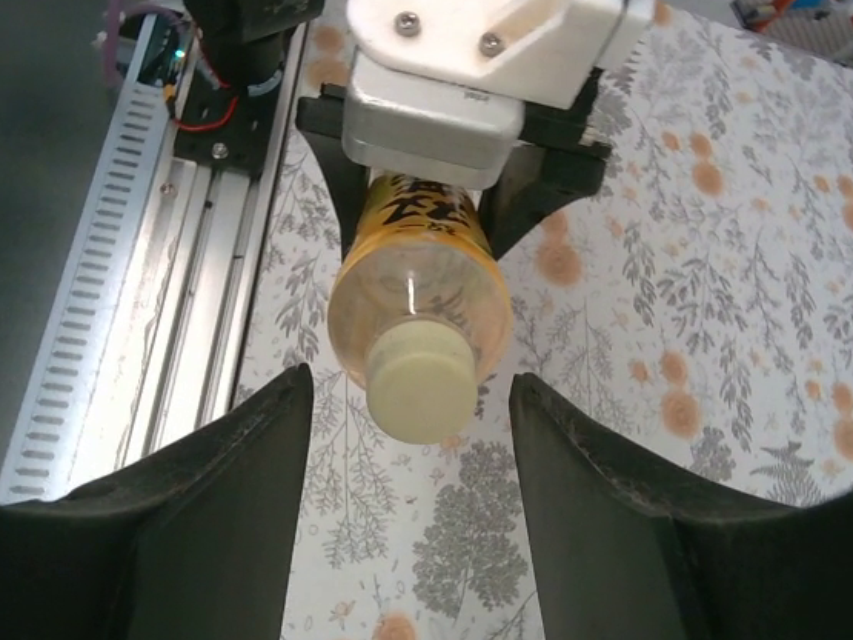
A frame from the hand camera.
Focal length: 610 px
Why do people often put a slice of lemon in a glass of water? It gives the water a fresh, slightly sour taste.
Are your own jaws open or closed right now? Open
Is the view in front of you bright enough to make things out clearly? Yes, it's well lit
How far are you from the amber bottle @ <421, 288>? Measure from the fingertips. approximately 0.04 m
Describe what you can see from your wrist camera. Between my two dark jaws, a plastic bottle with a yellow label and a pale cap is held by another gripper with black fingers and a white and silver body. Below it is a white surface printed with grey plants and orange spots. A metal rail with some wiring runs along the left side.
